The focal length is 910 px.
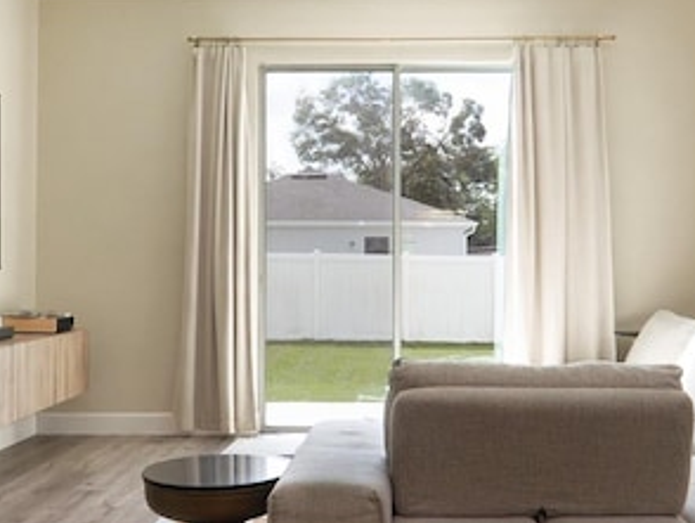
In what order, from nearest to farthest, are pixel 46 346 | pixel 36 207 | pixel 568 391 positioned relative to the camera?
pixel 568 391 → pixel 46 346 → pixel 36 207

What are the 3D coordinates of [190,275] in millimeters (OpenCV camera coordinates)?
(-939, 84, 5551)

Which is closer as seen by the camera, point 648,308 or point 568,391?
point 568,391

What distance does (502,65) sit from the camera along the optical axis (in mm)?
5625

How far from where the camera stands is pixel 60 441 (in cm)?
552

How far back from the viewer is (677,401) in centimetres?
221

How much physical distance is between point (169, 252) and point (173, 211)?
9.9 inches

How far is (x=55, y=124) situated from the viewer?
580 centimetres

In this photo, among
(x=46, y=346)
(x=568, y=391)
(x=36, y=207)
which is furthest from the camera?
(x=36, y=207)

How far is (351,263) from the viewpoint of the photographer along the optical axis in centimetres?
577

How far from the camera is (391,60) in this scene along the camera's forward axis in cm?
568

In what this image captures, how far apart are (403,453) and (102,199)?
3.96 m

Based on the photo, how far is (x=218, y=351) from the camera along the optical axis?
5554mm

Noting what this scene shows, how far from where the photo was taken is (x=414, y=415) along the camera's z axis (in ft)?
7.36

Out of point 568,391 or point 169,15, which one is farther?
point 169,15

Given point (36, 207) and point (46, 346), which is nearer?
point (46, 346)

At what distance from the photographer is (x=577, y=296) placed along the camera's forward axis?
212 inches

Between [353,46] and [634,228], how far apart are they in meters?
2.06

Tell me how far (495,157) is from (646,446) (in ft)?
11.8

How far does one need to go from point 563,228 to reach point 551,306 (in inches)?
18.5

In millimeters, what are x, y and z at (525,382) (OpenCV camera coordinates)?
(454, 305, 2301)

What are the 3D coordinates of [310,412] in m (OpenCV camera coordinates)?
(-0.23, 0.95, 5.80)

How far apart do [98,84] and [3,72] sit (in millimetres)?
616
